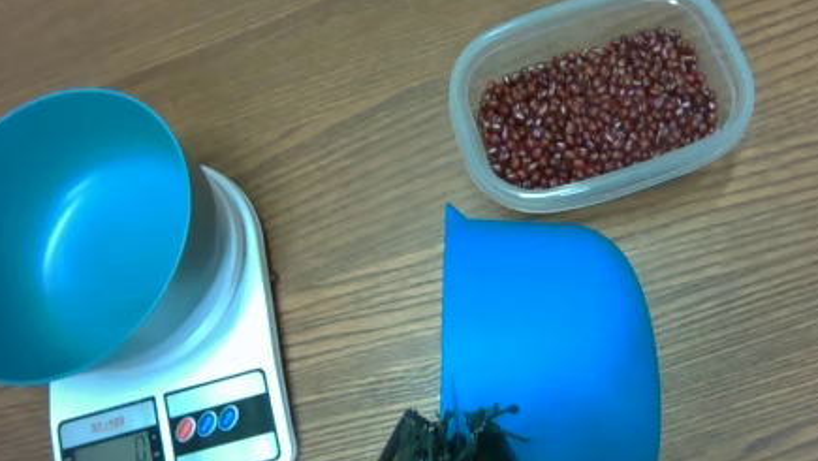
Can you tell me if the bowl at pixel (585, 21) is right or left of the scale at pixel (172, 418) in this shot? Right
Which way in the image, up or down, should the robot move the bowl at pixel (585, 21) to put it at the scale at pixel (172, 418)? Down
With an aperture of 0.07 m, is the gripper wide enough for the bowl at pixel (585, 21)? No
